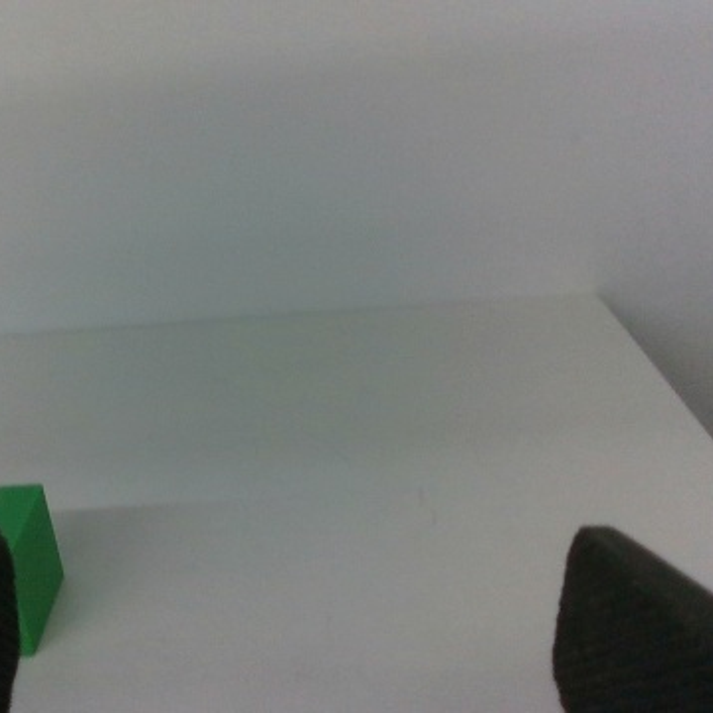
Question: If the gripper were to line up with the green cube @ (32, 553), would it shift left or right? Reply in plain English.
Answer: Left, I think.

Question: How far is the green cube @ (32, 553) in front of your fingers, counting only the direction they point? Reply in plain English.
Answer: I'd say 22.1 cm.

